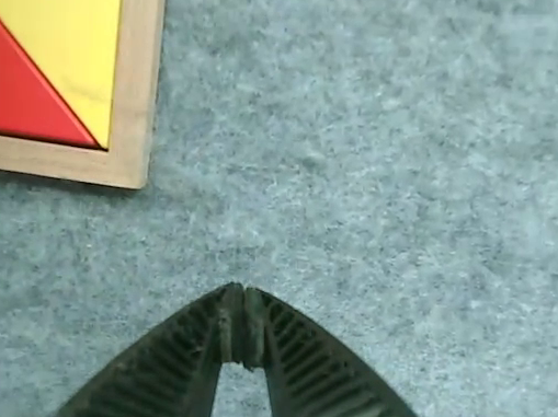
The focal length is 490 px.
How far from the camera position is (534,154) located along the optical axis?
0.509ft

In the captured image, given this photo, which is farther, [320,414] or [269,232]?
[269,232]

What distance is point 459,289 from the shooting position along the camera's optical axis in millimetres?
164

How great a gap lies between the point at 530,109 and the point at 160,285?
0.129 metres

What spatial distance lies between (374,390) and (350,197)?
0.259 ft

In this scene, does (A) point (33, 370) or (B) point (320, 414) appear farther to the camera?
(A) point (33, 370)

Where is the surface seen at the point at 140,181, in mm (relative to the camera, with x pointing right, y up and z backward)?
(-42, 8, -149)

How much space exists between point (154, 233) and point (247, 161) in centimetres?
3.8

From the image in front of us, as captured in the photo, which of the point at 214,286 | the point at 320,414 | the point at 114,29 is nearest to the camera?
the point at 320,414

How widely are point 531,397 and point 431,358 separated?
3.8 cm

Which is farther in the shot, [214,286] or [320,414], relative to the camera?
[214,286]

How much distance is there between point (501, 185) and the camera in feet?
0.515

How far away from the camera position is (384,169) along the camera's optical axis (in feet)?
0.512

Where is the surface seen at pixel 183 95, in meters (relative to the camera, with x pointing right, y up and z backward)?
(-0.029, 0.035, -0.151)

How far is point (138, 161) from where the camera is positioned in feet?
0.484

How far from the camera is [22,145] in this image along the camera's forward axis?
146 millimetres

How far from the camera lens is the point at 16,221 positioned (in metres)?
0.158

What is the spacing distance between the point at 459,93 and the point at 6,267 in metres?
0.154

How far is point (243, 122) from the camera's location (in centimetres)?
15.3

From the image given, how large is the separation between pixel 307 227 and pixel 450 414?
84 mm

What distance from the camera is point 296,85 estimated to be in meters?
0.151

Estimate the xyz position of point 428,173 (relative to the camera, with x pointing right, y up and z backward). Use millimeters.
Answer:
(47, 11, -156)

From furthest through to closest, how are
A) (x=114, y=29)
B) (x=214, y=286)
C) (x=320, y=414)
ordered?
1. (x=214, y=286)
2. (x=114, y=29)
3. (x=320, y=414)
